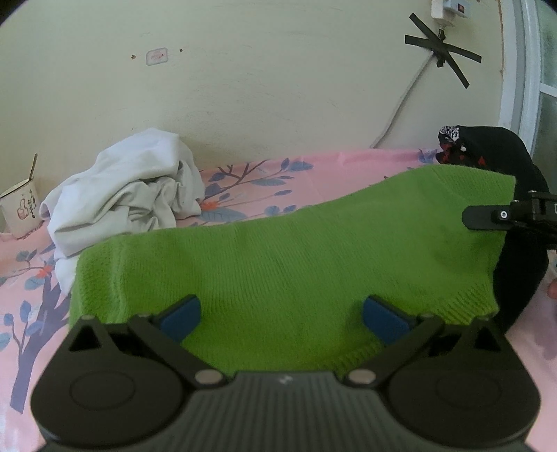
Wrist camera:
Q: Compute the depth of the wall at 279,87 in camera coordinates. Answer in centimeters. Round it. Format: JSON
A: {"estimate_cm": 35}
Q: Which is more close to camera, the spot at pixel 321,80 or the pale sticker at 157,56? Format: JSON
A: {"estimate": "pale sticker at 157,56"}
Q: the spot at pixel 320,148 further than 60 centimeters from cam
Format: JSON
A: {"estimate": false}
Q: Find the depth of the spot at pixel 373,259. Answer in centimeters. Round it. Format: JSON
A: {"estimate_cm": 16}
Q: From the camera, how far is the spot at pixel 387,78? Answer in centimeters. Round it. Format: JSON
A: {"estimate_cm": 37}
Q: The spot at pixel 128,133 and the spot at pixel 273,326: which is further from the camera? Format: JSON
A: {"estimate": "spot at pixel 128,133"}
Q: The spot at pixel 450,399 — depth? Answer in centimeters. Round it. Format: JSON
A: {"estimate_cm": 4}
